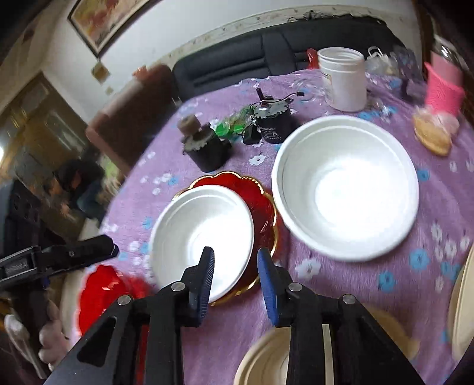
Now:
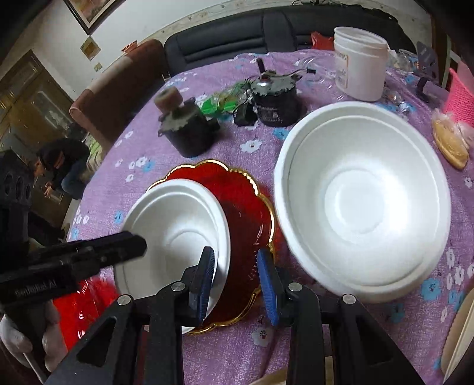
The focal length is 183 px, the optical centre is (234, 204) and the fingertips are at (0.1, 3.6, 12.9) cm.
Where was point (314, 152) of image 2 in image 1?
[302, 158]
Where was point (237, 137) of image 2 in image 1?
[246, 153]
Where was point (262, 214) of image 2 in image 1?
[267, 209]
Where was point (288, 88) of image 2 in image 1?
[283, 111]
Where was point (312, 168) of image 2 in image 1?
[301, 170]
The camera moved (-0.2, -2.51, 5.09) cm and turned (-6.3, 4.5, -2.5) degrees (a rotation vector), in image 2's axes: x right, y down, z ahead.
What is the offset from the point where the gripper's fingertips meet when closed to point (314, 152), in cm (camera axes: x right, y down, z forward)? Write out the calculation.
Same point in image 1: (302, 158)
Lens distortion: significant, but it mostly cancels in the depth
Corrected for the turn = (302, 158) rotated by (6.3, -4.5, 2.5) degrees = (290, 140)
Shift in x = 290 - 314 = -24 px
Pixels from centre = 290 - 234 = 56 px
Depth = (focal length * move right - pixels from centre * move ahead) / shift = (183 * (-0.2) - 56 * 5.09) / (-24) = (-36.6 - 285.04) / (-24) = -321.64 / (-24) = 13.4 cm
Right of the camera ~ 6.5 cm
Down from the camera ~ -4.2 cm
Offset = (right, down, depth) - fingertips = (6.5, -4.2, 13.4) - (0.1, 3.6, 12.9) = (6.4, -7.8, 0.5) cm
Between the fingers? no
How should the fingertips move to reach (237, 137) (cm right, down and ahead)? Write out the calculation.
Same point in image 1: (246, 153)
Lens distortion: small
Corrected for the turn = (246, 153) rotated by (6.3, -4.5, 2.5) degrees = (235, 131)
Shift in y = 131 - 137 = -6 px, too small to triangulate
Depth by eye ~ 22.7 cm
Right of the camera ~ 0.4 cm
Down from the camera ~ -8.8 cm
Offset = (right, down, depth) - fingertips = (0.4, -8.8, 22.7) - (0.1, 3.6, 12.9) = (0.3, -12.4, 9.8) cm
Between the fingers? no
